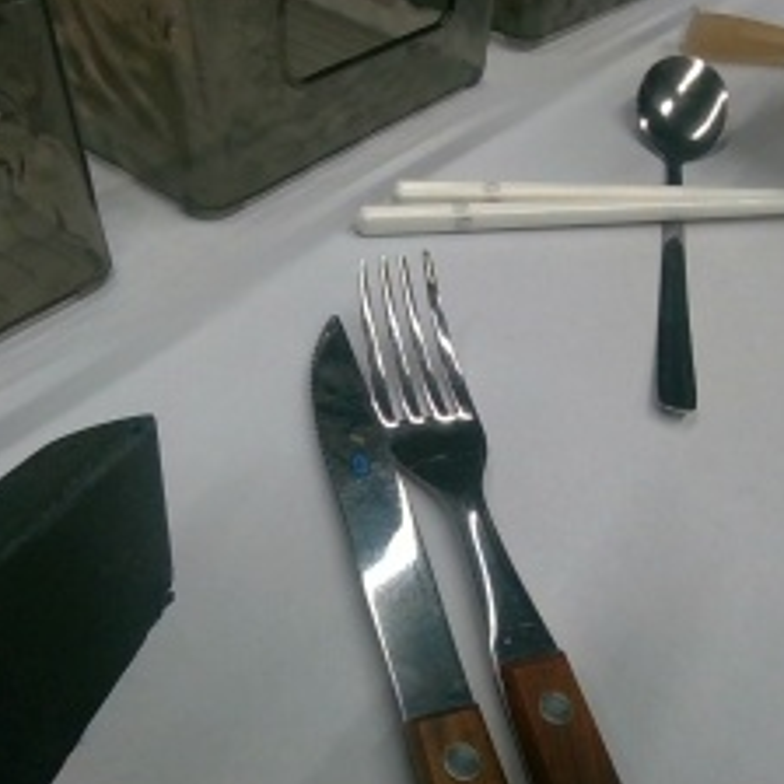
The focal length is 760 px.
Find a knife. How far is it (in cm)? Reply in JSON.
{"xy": [453, 754], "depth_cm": 12.5}
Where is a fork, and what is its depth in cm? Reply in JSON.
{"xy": [421, 404], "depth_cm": 18.6}
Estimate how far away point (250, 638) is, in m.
0.145
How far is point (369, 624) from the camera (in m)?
0.150
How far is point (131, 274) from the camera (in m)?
0.212
